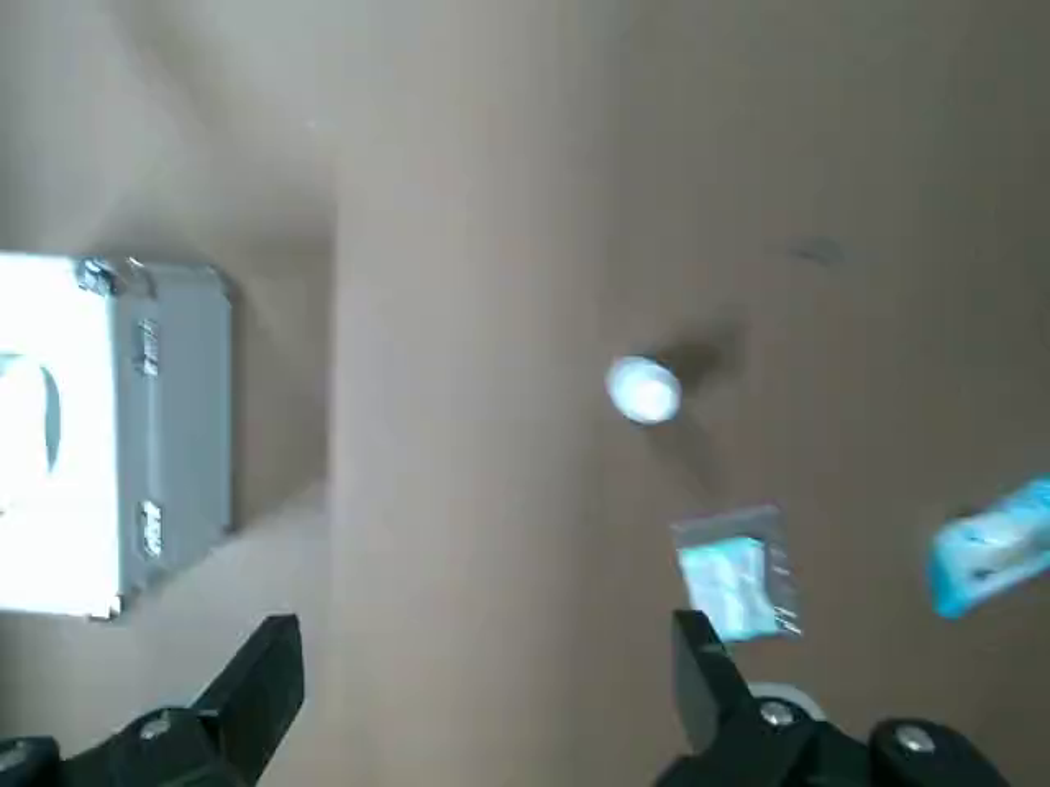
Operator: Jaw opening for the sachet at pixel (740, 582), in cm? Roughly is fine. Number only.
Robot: 9
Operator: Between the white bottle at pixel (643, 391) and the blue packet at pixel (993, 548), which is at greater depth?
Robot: blue packet
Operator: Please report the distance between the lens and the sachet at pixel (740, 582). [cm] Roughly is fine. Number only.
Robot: 56
